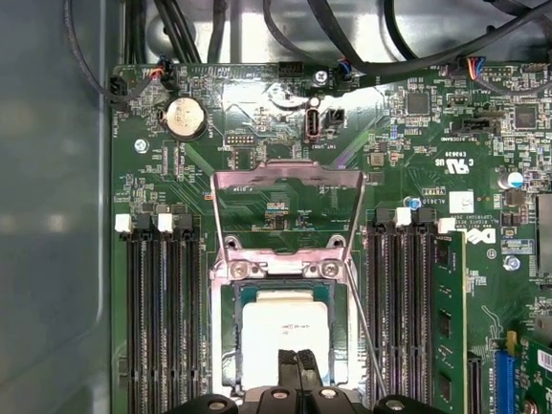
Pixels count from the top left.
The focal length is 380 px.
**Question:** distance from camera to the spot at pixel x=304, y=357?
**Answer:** About 5.8 inches

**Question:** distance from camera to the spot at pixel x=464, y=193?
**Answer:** About 7.8 inches

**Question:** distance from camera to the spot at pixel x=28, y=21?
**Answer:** About 5.3 inches

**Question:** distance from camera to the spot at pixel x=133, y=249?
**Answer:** About 7.6 inches

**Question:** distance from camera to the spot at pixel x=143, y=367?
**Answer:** About 7.6 inches

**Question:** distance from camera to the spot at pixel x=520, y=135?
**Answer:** About 7.9 inches

